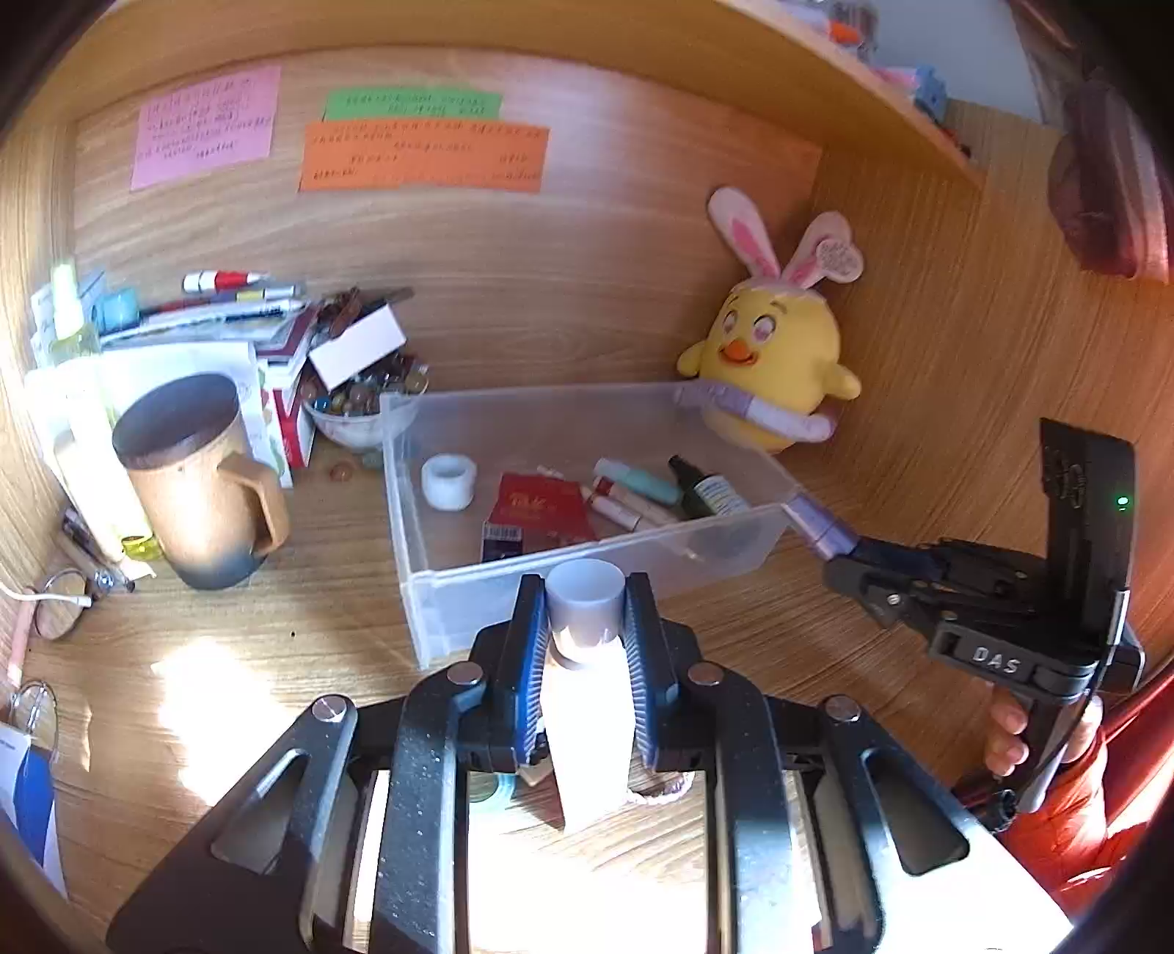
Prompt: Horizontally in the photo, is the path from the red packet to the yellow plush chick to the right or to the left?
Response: right

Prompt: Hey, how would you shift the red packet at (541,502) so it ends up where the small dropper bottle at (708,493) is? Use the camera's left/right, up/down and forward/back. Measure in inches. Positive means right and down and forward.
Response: (4.6, -0.1, 1.8)

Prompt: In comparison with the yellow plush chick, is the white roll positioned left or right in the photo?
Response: left

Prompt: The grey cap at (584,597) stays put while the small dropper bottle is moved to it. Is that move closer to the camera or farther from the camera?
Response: closer

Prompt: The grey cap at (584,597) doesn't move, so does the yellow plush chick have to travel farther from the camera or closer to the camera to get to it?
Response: closer

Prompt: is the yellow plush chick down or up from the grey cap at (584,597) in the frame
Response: up

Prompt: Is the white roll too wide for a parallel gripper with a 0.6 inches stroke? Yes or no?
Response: yes

